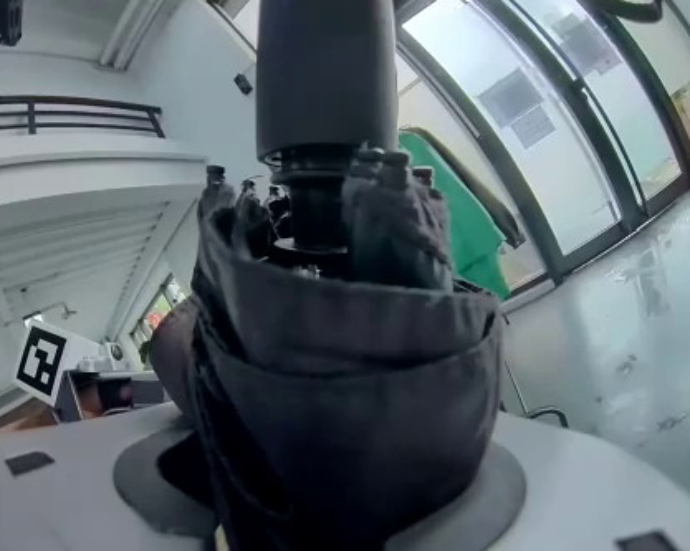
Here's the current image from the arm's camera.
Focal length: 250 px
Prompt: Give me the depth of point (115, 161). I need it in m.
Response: Looks like 1.359 meters.

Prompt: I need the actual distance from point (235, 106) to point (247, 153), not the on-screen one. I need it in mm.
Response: It's about 461 millimeters.

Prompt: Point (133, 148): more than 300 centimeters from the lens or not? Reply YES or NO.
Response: NO

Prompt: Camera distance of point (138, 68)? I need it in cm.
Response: Depth: 202.3 centimeters.

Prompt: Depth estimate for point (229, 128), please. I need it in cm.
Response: Estimated at 192.3 centimeters.

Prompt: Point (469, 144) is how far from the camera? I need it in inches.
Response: It's 64.9 inches away.

